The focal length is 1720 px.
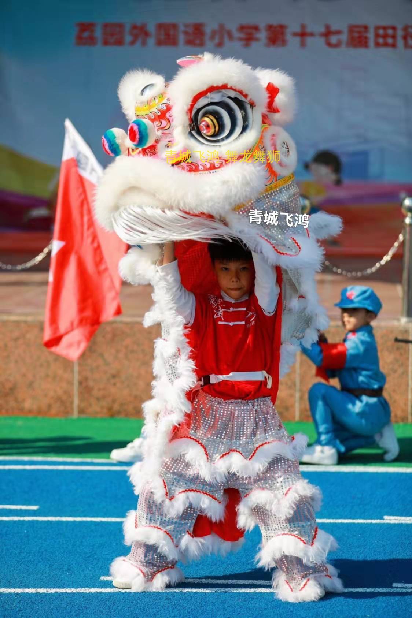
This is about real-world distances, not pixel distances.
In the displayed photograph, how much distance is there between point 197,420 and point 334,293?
1297 cm

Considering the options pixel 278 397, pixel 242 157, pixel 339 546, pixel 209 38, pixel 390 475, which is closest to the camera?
pixel 242 157

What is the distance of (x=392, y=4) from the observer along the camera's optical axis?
21.8 meters

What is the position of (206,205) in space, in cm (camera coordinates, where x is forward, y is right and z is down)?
(702, 0, -42)

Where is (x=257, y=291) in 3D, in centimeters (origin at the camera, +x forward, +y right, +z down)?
(766, 23, -8)

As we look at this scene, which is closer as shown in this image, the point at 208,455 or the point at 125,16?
the point at 208,455

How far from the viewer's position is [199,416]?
7768 millimetres

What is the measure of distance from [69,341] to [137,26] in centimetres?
997

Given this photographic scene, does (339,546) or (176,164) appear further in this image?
(339,546)

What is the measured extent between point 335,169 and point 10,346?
356 inches

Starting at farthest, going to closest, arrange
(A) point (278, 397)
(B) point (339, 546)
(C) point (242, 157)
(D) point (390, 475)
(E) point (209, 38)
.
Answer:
(E) point (209, 38) > (A) point (278, 397) > (D) point (390, 475) > (B) point (339, 546) > (C) point (242, 157)

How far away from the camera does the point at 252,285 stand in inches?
310

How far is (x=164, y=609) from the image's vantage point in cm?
729

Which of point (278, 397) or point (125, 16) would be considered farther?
point (125, 16)

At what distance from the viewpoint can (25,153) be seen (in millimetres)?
23025

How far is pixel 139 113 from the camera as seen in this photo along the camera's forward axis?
764 cm

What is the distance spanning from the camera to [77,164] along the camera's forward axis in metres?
13.2

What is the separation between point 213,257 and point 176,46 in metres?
14.5

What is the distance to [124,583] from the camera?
771 centimetres

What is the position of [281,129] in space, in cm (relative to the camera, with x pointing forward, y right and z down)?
(760, 33, -79)

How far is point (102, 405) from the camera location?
14949mm

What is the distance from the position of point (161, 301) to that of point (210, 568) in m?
1.55

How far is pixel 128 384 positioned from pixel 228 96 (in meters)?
7.75
